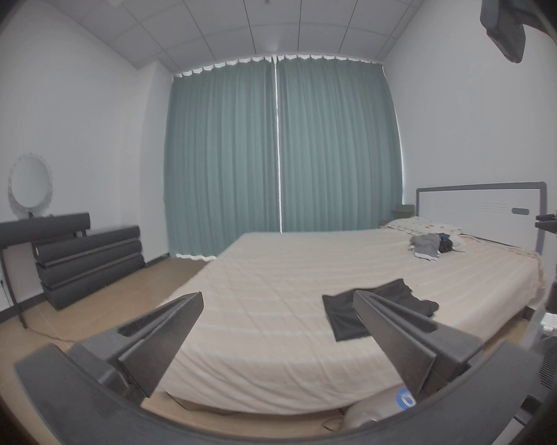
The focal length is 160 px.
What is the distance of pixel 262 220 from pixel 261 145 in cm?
93.7

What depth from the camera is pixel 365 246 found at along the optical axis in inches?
42.65

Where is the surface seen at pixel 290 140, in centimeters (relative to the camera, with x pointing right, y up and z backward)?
(14.5, 101.0, -188.5)

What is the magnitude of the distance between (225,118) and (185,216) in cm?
143.1

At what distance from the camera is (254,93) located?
5.940 feet

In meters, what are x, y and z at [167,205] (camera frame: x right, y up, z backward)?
(-1.570, 0.227, -2.045)

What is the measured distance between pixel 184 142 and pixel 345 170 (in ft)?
7.188

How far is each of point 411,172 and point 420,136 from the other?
46.5 centimetres

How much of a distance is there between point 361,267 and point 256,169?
1634mm

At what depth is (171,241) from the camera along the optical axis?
6.967ft

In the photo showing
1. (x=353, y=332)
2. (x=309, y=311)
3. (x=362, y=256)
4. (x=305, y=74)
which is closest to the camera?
(x=353, y=332)

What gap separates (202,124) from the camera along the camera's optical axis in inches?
74.39

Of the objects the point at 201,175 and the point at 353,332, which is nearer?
the point at 353,332

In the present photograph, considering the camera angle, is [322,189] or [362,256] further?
[322,189]

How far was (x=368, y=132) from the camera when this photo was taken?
181.5 cm

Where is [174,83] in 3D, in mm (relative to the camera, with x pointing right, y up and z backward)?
(-1648, 2185, -1803)

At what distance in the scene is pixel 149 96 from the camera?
1439mm

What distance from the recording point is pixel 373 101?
1.741 metres

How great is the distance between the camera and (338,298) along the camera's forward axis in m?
0.490

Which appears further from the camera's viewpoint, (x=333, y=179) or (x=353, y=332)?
(x=333, y=179)

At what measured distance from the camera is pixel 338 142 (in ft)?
6.091

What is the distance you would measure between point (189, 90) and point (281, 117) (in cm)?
150.1

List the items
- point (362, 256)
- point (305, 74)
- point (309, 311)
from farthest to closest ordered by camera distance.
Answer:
point (305, 74) > point (362, 256) > point (309, 311)
